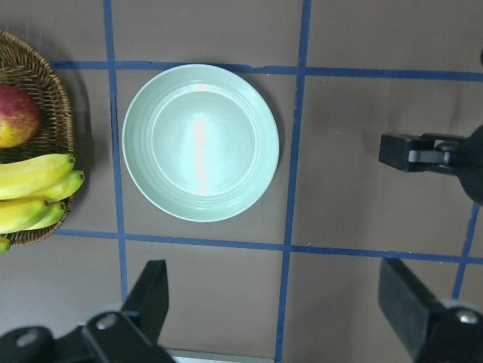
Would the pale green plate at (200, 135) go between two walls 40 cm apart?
yes
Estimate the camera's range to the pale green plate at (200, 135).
45.2 cm from the camera.
